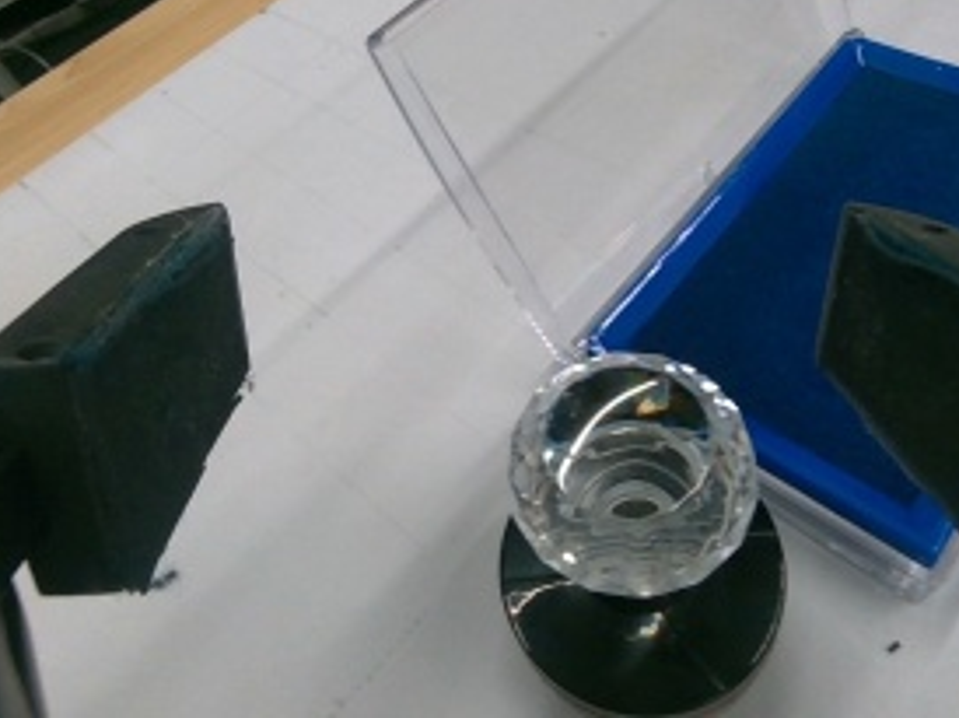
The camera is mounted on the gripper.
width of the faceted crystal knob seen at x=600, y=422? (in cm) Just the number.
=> 3.3
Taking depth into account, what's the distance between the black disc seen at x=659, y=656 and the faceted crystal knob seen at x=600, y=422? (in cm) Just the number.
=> 5.0
